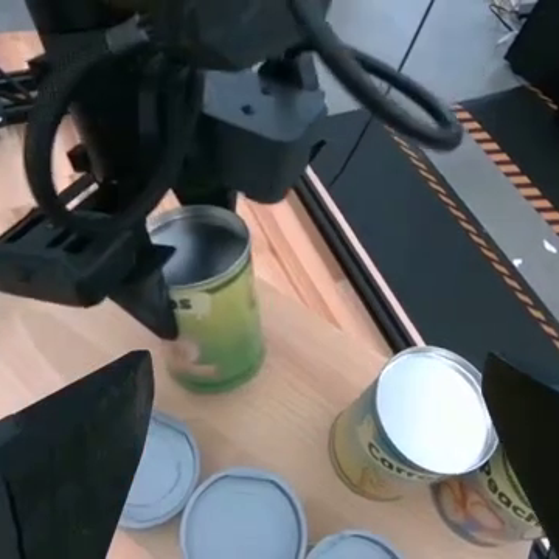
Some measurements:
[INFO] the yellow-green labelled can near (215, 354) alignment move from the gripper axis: Left by 4.8 centimetres / down by 8.9 centimetres.
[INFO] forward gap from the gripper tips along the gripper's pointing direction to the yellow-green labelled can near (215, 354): 16.7 centimetres.
